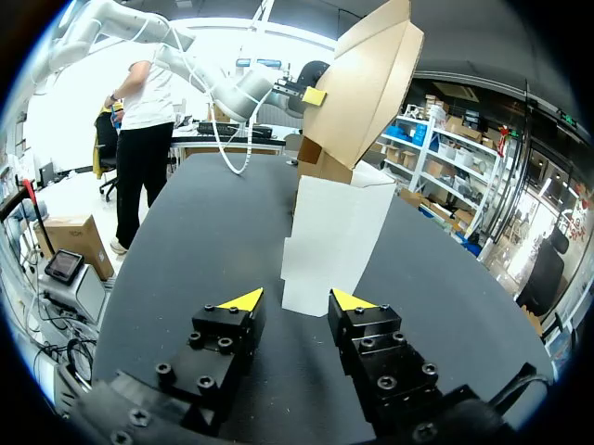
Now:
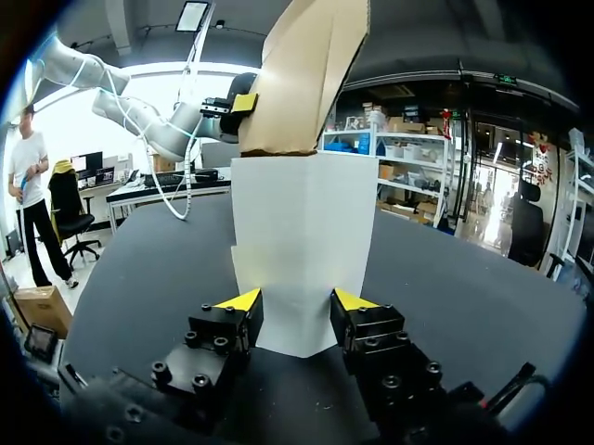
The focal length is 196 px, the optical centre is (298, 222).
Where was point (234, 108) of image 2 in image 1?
[304, 98]
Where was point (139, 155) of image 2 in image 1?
[194, 101]
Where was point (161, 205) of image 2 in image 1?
[217, 156]
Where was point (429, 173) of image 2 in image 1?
[474, 183]
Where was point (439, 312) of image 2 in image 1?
[424, 309]
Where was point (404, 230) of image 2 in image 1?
[427, 232]
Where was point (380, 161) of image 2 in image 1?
[432, 157]
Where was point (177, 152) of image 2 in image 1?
[242, 114]
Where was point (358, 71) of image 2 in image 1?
[428, 62]
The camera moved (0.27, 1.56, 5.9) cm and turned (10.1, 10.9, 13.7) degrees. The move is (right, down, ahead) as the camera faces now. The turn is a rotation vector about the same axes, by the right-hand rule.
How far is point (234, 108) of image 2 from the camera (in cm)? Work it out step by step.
In image 1: (304, 98)
Lens distortion: too large to triangulate
Depth by eye ≈ 20.1 cm
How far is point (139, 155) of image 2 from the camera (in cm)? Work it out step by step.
In image 1: (194, 101)
Lens distortion: too large to triangulate
Depth by eye ≈ 210.1 cm
